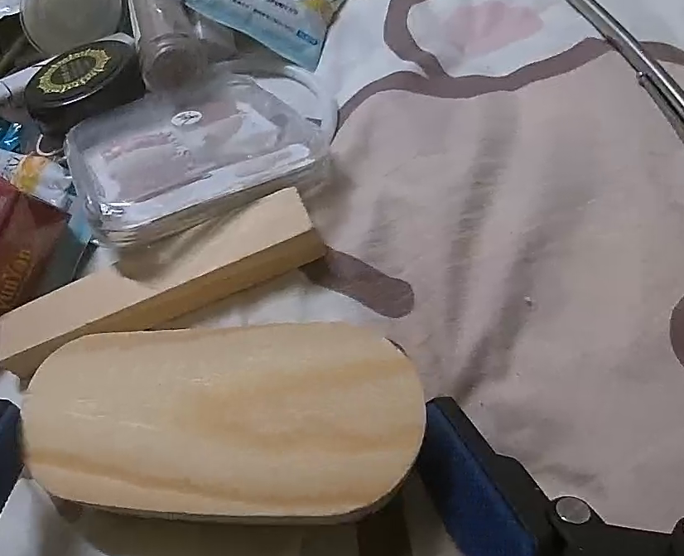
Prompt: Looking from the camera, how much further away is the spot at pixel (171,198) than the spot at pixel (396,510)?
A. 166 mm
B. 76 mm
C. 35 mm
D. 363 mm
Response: C.

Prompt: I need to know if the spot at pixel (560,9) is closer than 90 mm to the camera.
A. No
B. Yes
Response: A.

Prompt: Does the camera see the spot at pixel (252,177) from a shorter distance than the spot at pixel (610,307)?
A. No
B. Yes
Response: A.

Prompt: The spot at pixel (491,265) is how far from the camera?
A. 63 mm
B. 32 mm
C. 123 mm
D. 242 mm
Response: C.

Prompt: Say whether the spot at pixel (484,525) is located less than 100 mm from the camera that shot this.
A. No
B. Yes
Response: B.

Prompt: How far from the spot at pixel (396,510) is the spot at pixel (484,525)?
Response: 22 mm

